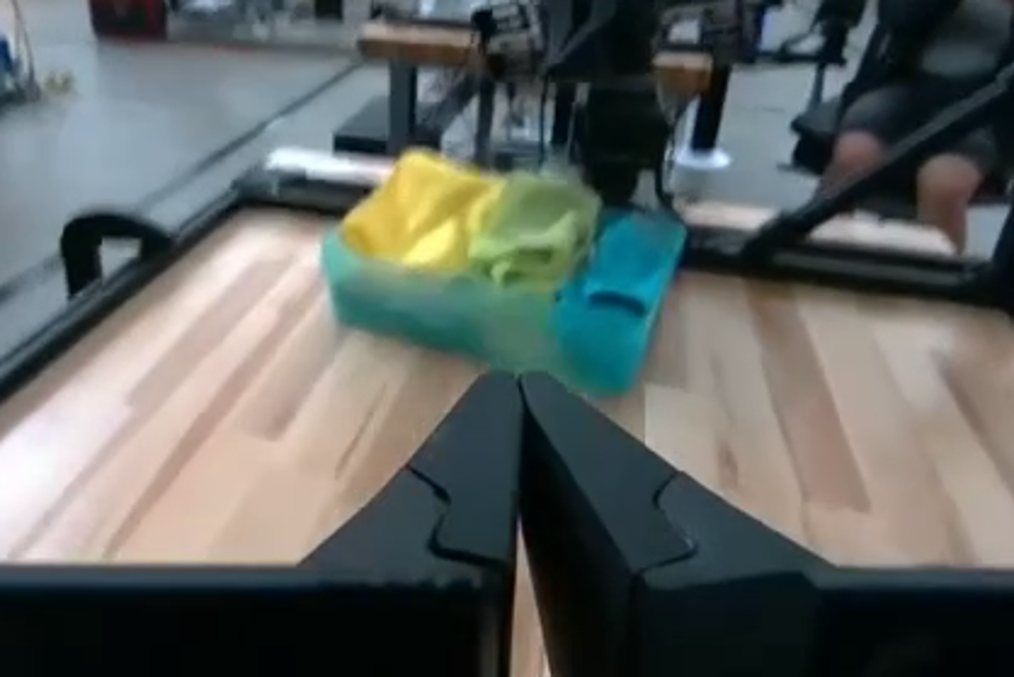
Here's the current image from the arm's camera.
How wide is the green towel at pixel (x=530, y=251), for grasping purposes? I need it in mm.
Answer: 82 mm.
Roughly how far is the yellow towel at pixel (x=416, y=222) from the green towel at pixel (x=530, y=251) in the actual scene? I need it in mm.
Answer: 110 mm.
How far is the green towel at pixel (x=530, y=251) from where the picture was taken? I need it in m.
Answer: 0.593 m.
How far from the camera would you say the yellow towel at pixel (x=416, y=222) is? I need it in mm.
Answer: 653 mm.
